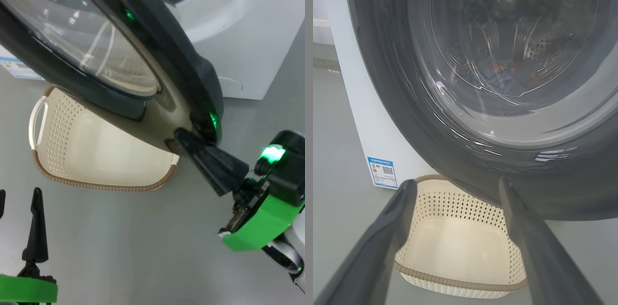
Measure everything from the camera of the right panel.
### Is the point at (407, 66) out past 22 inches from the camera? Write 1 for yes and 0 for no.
0

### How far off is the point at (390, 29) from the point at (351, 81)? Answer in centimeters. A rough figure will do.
14

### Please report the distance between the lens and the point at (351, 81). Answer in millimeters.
366

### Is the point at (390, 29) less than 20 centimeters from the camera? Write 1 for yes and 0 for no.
0

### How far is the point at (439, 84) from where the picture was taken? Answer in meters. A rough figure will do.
0.34

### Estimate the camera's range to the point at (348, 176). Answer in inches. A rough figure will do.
24

